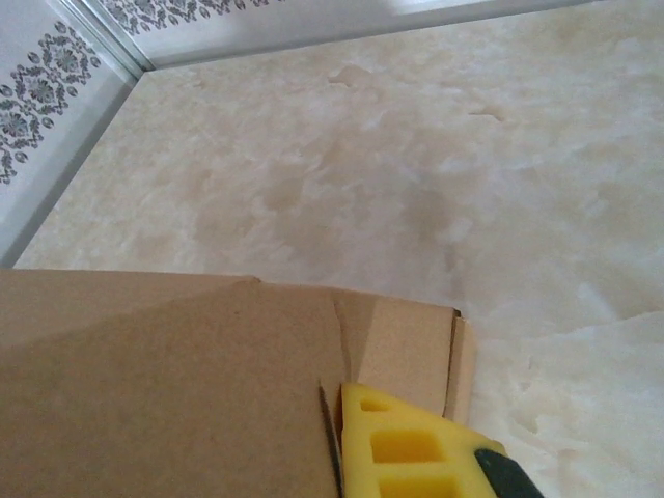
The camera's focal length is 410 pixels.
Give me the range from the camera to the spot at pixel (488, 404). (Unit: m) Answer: approximately 0.218 meters
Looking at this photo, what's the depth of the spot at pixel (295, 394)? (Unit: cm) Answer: approximately 8.0 centimeters
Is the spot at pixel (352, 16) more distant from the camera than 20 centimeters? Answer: yes
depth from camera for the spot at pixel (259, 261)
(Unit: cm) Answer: approximately 33.2 centimeters
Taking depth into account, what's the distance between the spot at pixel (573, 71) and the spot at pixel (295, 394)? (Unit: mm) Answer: approximately 329 millimeters
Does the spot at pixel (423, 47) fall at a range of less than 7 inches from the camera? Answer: no
